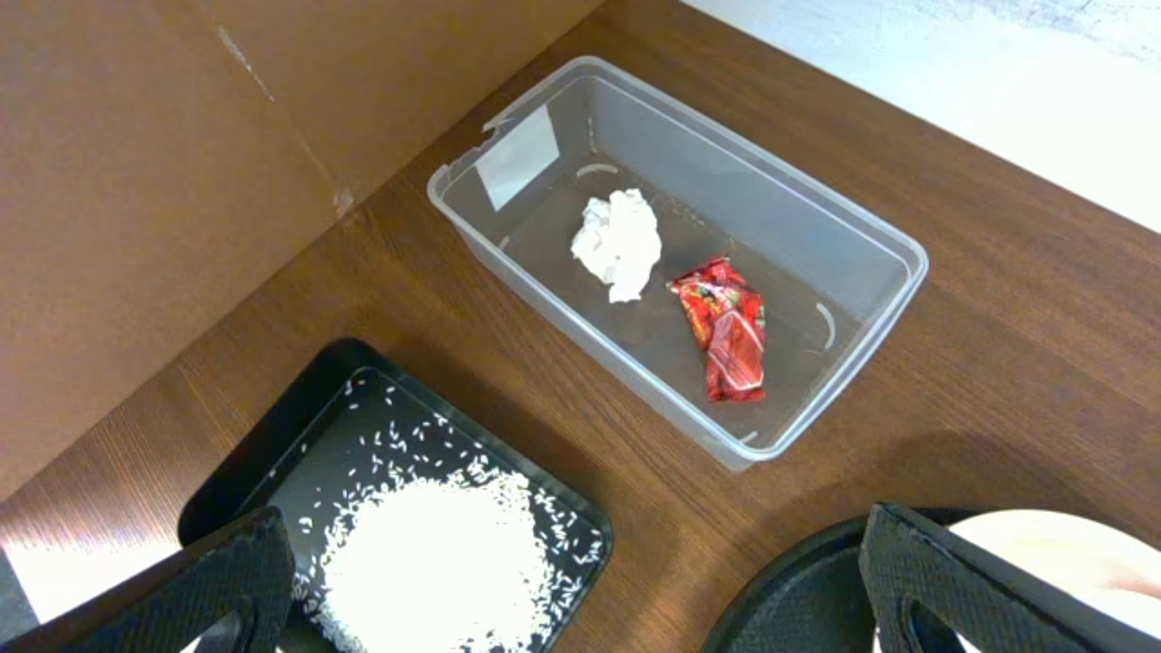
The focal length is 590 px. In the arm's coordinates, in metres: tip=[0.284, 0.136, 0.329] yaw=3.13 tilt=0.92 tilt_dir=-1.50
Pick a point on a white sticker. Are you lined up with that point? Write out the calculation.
White sticker: pixel (521, 155)
Going straight down, the gripper lands at: (634, 601)
Error right in the picture ≈ -0.085 m
Error up in the picture ≈ 0.340 m
Picture right, in the arm's axes = (cos(yaw), sin(yaw)) = (cos(3.13), sin(3.13)) = (-1.000, 0.012)
Picture up, in the arm's axes = (-sin(yaw), cos(yaw)) = (-0.012, -1.000)
Move = error right · picture right + error up · picture up = -0.085 · (-1.000, 0.012) + 0.340 · (-0.012, -1.000) = (0.081, -0.341) m
Goal = tip + move = (0.284, 0.136) + (0.081, -0.341) = (0.365, -0.205) m
Length of the move = √(0.081² + (-0.341)²) = 0.350 m
Lined up (within 0.02 m)? 0.350 ≥ 0.02, so no
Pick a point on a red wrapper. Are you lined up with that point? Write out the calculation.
Red wrapper: pixel (722, 305)
Going straight down, the gripper lands at: (634, 601)
Error right in the picture ≈ 0.073 m
Error up in the picture ≈ 0.204 m
Picture right, in the arm's axes = (cos(yaw), sin(yaw)) = (cos(3.13), sin(3.13)) = (-1.000, 0.012)
Picture up, in the arm's axes = (-sin(yaw), cos(yaw)) = (-0.012, -1.000)
Move = error right · picture right + error up · picture up = 0.073 · (-1.000, 0.012) + 0.204 · (-0.012, -1.000) = (-0.075, -0.203) m
Goal = tip + move = (0.284, 0.136) + (-0.075, -0.203) = (0.209, -0.067) m
Length of the move = √((-0.075)² + (-0.203)²) = 0.216 m
Lined up (within 0.02 m)? 0.216 ≥ 0.02, so no
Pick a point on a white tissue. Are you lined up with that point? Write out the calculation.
White tissue: pixel (619, 242)
Going straight down, the gripper lands at: (634, 601)
Error right in the picture ≈ -0.004 m
Error up in the picture ≈ 0.260 m
Picture right, in the arm's axes = (cos(yaw), sin(yaw)) = (cos(3.13), sin(3.13)) = (-1.000, 0.012)
Picture up, in the arm's axes = (-sin(yaw), cos(yaw)) = (-0.012, -1.000)
Move = error right · picture right + error up · picture up = -0.004 · (-1.000, 0.012) + 0.260 · (-0.012, -1.000) = (0.001, -0.260) m
Goal = tip + move = (0.284, 0.136) + (0.001, -0.260) = (0.285, -0.124) m
Length of the move = √(0.001² + (-0.260)²) = 0.260 m
Lined up (within 0.02 m)? 0.260 ≥ 0.02, so no
